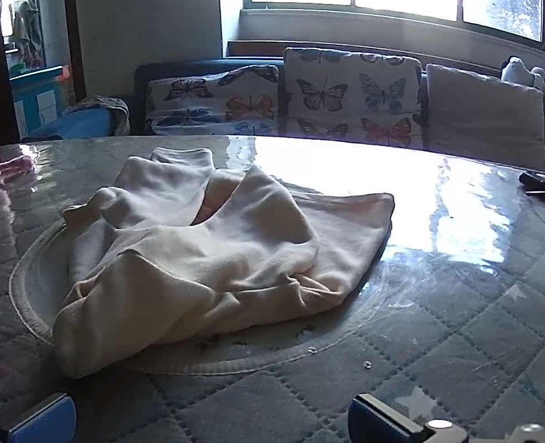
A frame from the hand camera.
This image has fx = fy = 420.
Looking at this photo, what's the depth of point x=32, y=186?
roughly 0.504 metres
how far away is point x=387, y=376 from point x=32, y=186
roughly 0.500 metres
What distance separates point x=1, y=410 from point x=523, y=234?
roughly 0.493 metres
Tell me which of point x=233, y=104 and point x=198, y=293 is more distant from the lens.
point x=233, y=104
